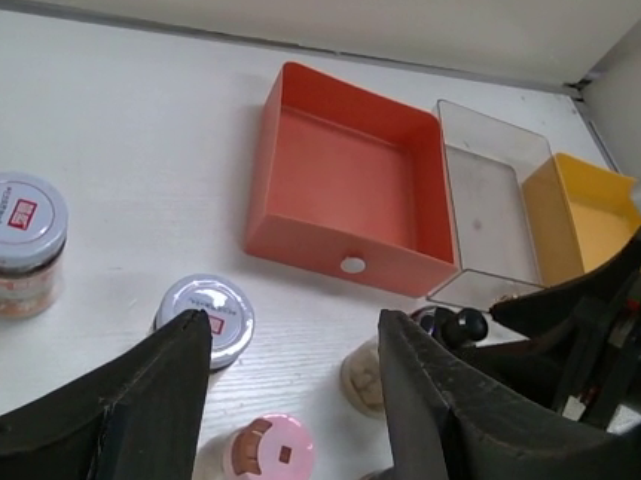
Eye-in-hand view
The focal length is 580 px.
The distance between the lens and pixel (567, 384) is twenty-nine centimetres.
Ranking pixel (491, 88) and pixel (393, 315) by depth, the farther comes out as pixel (491, 88).
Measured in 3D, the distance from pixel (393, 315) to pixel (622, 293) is twenty centimetres.
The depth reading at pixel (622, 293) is twenty-eight centimetres.
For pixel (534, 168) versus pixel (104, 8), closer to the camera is pixel (104, 8).
